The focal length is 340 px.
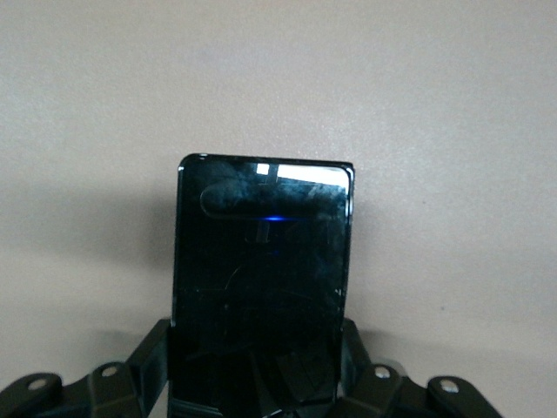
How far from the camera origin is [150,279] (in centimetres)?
15.1

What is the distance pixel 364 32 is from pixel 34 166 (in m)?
0.157

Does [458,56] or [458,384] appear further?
[458,56]

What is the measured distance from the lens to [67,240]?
0.495ft

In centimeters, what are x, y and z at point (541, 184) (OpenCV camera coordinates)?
(11.4, -1.1, 14.5)

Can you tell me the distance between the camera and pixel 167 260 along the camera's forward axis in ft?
0.494

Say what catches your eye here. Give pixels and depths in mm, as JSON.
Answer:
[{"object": "long black slab phone", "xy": [261, 279], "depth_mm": 135}]

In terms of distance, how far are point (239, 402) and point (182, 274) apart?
5.9cm

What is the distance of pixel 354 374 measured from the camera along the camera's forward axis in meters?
0.118

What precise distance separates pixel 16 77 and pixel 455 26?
0.192m

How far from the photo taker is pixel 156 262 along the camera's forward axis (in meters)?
0.151

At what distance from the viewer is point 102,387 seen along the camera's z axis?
102 mm

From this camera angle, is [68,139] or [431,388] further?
[68,139]

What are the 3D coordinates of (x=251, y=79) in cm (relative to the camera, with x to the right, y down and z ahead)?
(-1.2, -5.7, 14.5)

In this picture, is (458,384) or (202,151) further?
(202,151)

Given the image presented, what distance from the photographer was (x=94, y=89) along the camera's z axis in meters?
0.147

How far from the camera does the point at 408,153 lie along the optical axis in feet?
0.478

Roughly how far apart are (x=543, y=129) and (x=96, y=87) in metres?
0.195
